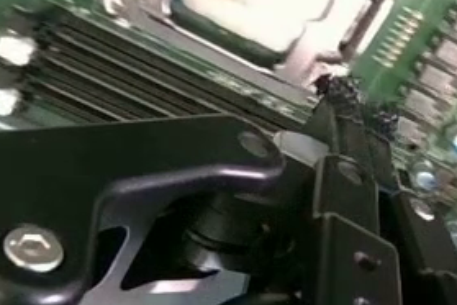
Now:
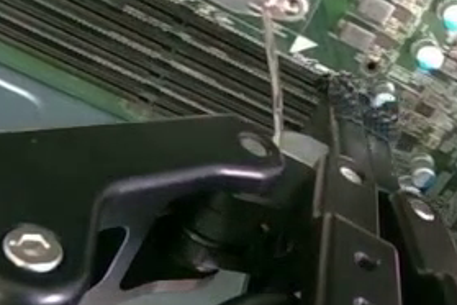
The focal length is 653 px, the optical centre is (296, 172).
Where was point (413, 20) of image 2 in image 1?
[449, 109]
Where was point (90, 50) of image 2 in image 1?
hidden
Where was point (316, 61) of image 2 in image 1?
hidden
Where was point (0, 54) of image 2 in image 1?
hidden
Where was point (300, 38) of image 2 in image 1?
hidden
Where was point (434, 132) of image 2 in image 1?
out of view
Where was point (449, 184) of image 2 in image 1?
out of view
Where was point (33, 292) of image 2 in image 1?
on the gripper
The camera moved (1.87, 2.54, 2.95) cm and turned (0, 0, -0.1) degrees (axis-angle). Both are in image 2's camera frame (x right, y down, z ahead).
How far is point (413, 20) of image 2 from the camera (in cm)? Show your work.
In image 1: (449, 109)
Lens distortion: small
Corrected for the turn = (449, 109) rotated by (0, 0, 0.1) degrees = (449, 109)
Disparity in y = 109 - 20 = 89 px
Pixels from centre = 109 - 172 = -63 px
Depth = (focal length * move down - pixels from centre * move ahead) / disparity = (653 * 2.54 - (-63) * 2.95) / 89 = (1658.62 - (-185.85)) / 89 = 1844.47 / 89 = 20.7 cm
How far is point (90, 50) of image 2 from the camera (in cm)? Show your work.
In image 1: hidden, so can't triangulate
Depth: about 20.9 cm
